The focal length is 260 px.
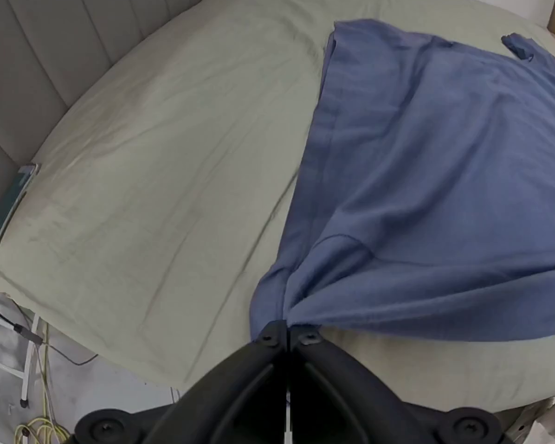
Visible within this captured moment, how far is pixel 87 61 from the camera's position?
398 millimetres

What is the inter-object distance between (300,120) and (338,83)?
6.9cm

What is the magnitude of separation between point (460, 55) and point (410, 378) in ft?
1.361

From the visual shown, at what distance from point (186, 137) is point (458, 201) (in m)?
0.263

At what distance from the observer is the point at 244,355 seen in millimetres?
81

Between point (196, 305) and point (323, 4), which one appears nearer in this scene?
point (196, 305)

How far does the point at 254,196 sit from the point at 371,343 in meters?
0.136

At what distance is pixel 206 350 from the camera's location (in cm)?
15.3

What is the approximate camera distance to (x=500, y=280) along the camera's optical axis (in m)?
0.136

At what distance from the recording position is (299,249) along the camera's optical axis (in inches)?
6.89

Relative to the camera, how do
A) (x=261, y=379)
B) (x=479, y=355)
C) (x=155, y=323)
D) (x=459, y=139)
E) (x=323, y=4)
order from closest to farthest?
(x=261, y=379) → (x=479, y=355) → (x=155, y=323) → (x=459, y=139) → (x=323, y=4)

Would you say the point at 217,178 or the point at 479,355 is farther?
the point at 217,178

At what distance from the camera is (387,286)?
141 mm

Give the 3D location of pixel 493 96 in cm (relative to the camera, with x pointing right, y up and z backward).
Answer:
(25.9, 15.0, -22.2)

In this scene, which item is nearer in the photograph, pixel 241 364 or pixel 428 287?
pixel 241 364

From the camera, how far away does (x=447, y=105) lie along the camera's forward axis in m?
0.219

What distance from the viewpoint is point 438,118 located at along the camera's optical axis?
21.1 cm

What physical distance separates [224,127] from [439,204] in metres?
0.213

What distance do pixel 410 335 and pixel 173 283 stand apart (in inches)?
6.36

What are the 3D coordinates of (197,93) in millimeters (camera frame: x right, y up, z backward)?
(-103, 163, -303)

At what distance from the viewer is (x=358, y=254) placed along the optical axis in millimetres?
164

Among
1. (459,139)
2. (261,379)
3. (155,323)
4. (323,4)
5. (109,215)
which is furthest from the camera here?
(323,4)

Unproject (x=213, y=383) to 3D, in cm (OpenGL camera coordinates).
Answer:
(-1.9, -4.7, -6.6)
